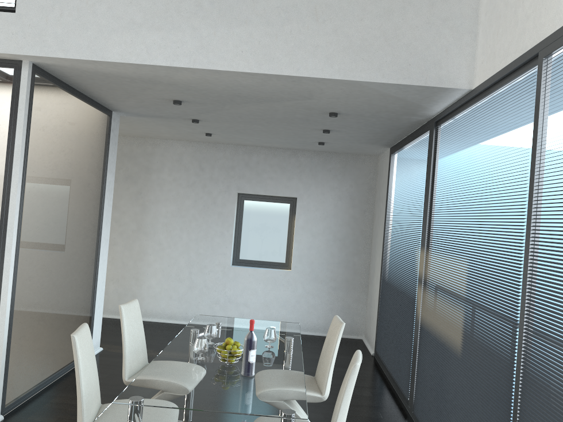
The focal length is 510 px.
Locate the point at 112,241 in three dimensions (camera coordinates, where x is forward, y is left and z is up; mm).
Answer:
(7570, 2509, -451)

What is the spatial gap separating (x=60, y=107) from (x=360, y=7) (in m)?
2.66

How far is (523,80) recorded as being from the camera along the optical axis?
287cm

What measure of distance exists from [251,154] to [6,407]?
464cm

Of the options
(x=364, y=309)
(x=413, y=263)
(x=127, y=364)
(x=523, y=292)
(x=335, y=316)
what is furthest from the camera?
(x=364, y=309)

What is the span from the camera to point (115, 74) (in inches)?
159

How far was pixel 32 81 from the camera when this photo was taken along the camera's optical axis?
12.8ft

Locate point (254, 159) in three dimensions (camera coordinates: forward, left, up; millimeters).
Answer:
(7554, 396, 758)

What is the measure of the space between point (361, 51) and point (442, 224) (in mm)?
1555

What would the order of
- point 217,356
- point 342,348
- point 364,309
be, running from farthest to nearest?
point 364,309, point 342,348, point 217,356

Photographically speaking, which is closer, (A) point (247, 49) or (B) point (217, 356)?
(B) point (217, 356)

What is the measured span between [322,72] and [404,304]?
262 cm

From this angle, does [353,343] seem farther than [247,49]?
Yes

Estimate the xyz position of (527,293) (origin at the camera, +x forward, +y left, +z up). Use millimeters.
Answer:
(2575, -1243, -416)

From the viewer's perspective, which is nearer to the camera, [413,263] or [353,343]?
[413,263]

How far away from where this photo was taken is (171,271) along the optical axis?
24.8ft

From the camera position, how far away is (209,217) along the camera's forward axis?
7553 millimetres

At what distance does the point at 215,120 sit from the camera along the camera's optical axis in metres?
5.70

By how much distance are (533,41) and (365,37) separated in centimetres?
124

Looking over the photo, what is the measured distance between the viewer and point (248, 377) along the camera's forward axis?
9.73 ft

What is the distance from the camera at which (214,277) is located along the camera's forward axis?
24.7 feet

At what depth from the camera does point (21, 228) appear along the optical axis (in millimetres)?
3935

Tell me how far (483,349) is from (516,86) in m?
1.56
